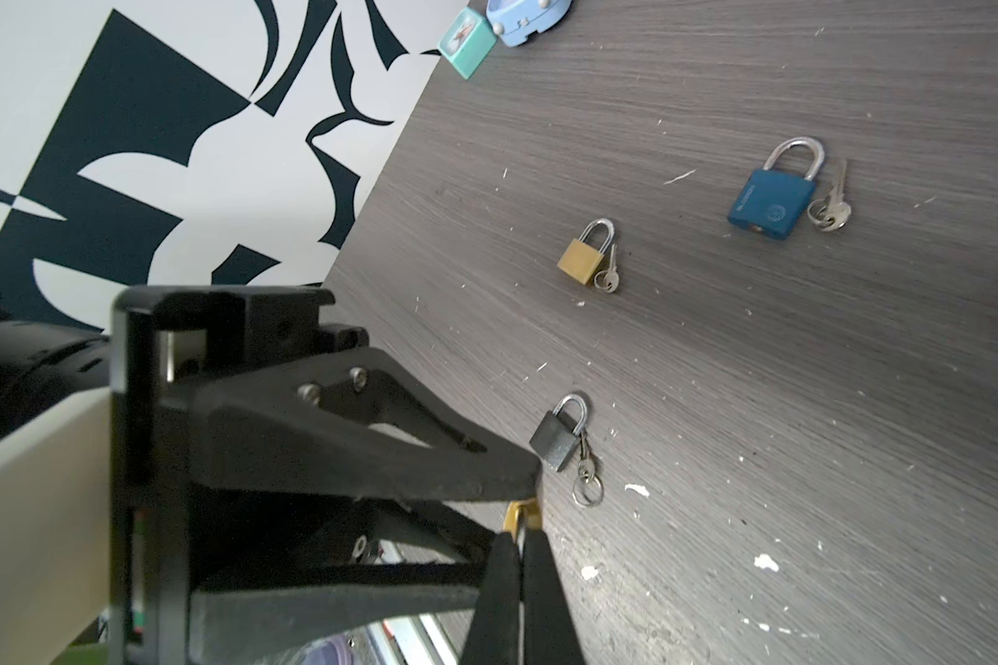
Prompt: Between the silver key @ <828, 211> and the brass padlock @ <583, 258>, what's the distance?
Response: Approx. 162 mm.

Prompt: What's the camera depth reading for the brass padlock @ <583, 258>?
Response: Approx. 339 mm.

Prompt: How much does the blue padlock @ <774, 198> measure along its longest side?
Response: Approx. 67 mm.

